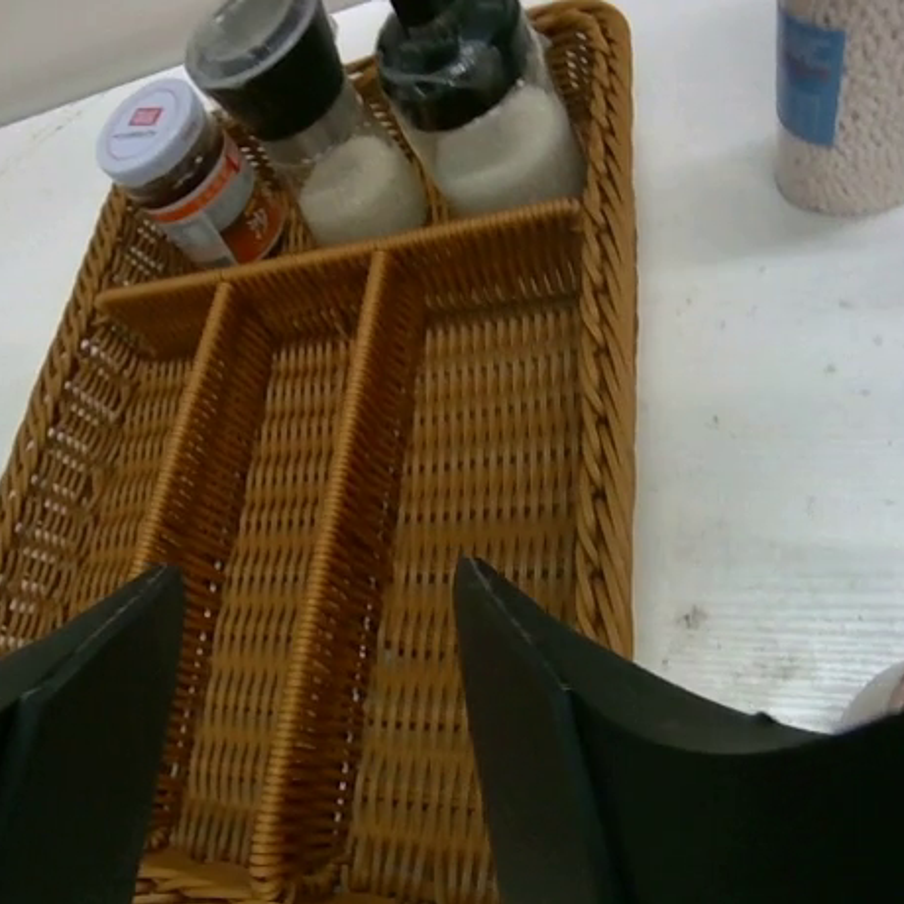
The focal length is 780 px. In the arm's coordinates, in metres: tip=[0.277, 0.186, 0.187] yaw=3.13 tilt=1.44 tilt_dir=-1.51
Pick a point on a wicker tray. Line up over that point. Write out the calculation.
Wicker tray: at (606, 394)
Where the gripper would land: (538, 746)
Gap right in the image ~ 0.052 m
Gap up in the image ~ 0.096 m
Image right, in the arm's axes = (cos(yaw), sin(yaw)) = (cos(3.13), sin(3.13)) = (-1.000, 0.012)
Image up, in the arm's axes = (-sin(yaw), cos(yaw)) = (-0.012, -1.000)
Move = gap right * image right + gap up * image up = 0.052 * (-1.000, 0.012) + 0.096 * (-0.012, -1.000) = (-0.053, -0.095) m
Target = tip + move = (0.277, 0.186) + (-0.053, -0.095) = (0.224, 0.091) m
Distance to move = sqrt((-0.053)**2 + (-0.095)**2) = 0.109 m
Lined up to begin with (within 0.02 m)? 0.109 >= 0.02, so no
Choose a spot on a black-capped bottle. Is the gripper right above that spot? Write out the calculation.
Black-capped bottle: at (474, 83)
Where the gripper would land: (538, 746)
Gap right in the image ~ 0.037 m, after correcting for the viewing angle (in raw pixels, the point is left of the landing spot)
Gap up in the image ~ 0.208 m
Image right, in the arm's axes = (cos(yaw), sin(yaw)) = (cos(3.13), sin(3.13)) = (-1.000, 0.012)
Image up, in the arm's axes = (-sin(yaw), cos(yaw)) = (-0.012, -1.000)
Move = gap right * image right + gap up * image up = 0.037 * (-1.000, 0.012) + 0.208 * (-0.012, -1.000) = (-0.039, -0.208) m
Target = tip + move = (0.277, 0.186) + (-0.039, -0.208) = (0.238, -0.022) m
Distance to move = sqrt((-0.039)**2 + (-0.208)**2) = 0.212 m
Lined up (within 0.02 m)? 0.212 >= 0.02, so no
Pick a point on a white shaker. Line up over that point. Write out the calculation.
White shaker: at (867, 95)
Where the gripper would land: (538, 746)
Gap right in the image ~ 0.158 m
Gap up in the image ~ 0.186 m
Image right, in the arm's axes = (cos(yaw), sin(yaw)) = (cos(3.13), sin(3.13)) = (-1.000, 0.012)
Image up, in the arm's axes = (-sin(yaw), cos(yaw)) = (-0.012, -1.000)
Move = gap right * image right + gap up * image up = 0.158 * (-1.000, 0.012) + 0.186 * (-0.012, -1.000) = (-0.160, -0.184) m
Target = tip + move = (0.277, 0.186) + (-0.160, -0.184) = (0.117, 0.002) m
Distance to move = sqrt((-0.160)**2 + (-0.184)**2) = 0.244 m
Lined up to begin with (within 0.02 m)? 0.244 >= 0.02, so no
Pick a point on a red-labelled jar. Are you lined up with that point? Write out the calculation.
Red-labelled jar: at (183, 168)
Where the gripper would land: (538, 746)
Gap right in the image ~ -0.114 m
Gap up in the image ~ 0.272 m
Image right, in the arm's axes = (cos(yaw), sin(yaw)) = (cos(3.13), sin(3.13)) = (-1.000, 0.012)
Image up, in the arm's axes = (-sin(yaw), cos(yaw)) = (-0.012, -1.000)
Move = gap right * image right + gap up * image up = -0.114 * (-1.000, 0.012) + 0.272 * (-0.012, -1.000) = (0.111, -0.273) m
Target = tip + move = (0.277, 0.186) + (0.111, -0.273) = (0.388, -0.087) m
Distance to move = sqrt(0.111**2 + (-0.273)**2) = 0.295 m
Lined up (within 0.02 m)? 0.295 >= 0.02, so no
